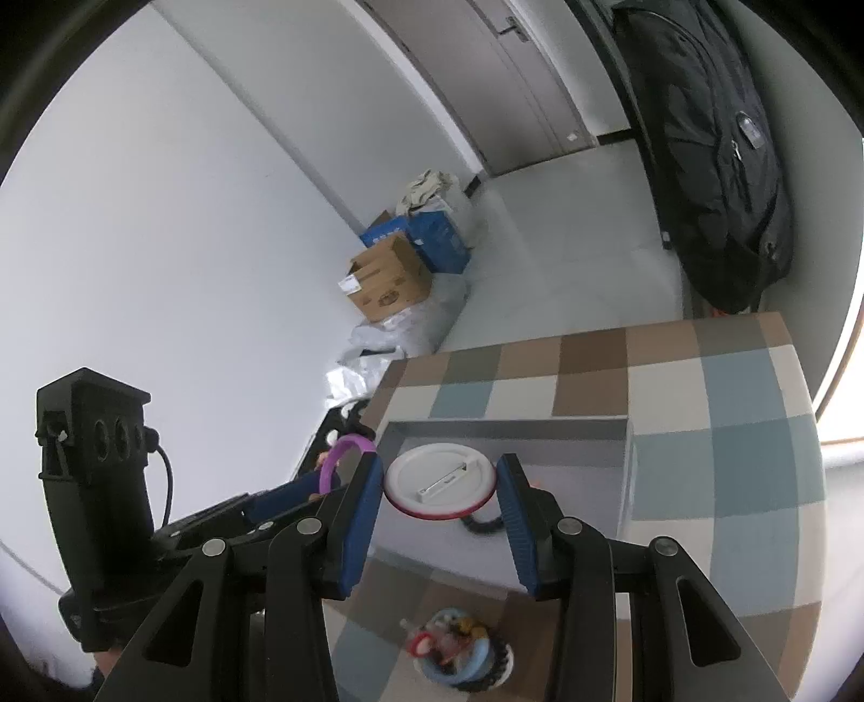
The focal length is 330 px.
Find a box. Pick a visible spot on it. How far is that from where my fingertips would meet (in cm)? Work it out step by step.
Where the fingertips would meet: pixel (443, 467), depth ≈ 12.9 cm
Box: pixel (388, 278), depth ≈ 110.8 cm
Ahead = object depth - fingertip depth = 110.8 - 12.9 = 97.9 cm
Right of the fingertips ≈ -18.2 cm
Down from the fingertips ≈ -37.0 cm
Distance = sqrt(ahead^2 + right^2 + down^2) = sqrt(97.9^2 + (-18.2)^2 + (-37.0)^2) = 106.2 cm
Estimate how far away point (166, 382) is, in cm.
71.0
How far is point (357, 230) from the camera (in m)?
1.324
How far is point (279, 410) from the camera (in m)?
1.003
